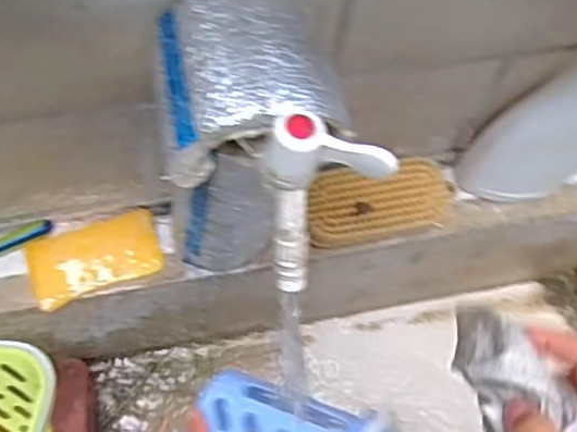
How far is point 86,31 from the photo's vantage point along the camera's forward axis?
37.4 cm

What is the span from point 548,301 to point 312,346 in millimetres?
272

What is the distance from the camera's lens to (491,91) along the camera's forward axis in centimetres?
54.0

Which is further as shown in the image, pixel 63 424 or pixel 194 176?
pixel 63 424

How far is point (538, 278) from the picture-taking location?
814mm

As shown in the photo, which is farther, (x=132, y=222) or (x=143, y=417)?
(x=143, y=417)

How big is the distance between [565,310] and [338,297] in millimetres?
257

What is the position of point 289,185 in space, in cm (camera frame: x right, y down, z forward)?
(0.0, -1.5, 33.5)

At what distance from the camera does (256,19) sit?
349mm

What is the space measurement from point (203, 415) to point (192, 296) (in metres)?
0.136

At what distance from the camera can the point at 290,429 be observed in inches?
18.20

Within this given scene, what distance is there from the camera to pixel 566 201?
2.044 ft

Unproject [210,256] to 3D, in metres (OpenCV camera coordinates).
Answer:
(-0.062, 0.032, 0.545)

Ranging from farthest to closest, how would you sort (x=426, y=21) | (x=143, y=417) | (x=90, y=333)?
(x=143, y=417) → (x=90, y=333) → (x=426, y=21)

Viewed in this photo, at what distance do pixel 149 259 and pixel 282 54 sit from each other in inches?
10.64

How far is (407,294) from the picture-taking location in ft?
2.522

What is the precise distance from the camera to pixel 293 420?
464 mm

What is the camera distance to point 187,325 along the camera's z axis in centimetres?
72.8

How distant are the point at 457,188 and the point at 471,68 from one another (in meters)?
0.127

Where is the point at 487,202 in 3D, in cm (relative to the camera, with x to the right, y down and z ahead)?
(17.3, -1.2, 61.5)

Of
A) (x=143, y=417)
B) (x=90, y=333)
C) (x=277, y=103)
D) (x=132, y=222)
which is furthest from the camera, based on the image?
(x=143, y=417)

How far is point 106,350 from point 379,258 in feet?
0.958

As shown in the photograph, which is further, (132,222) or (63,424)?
(63,424)
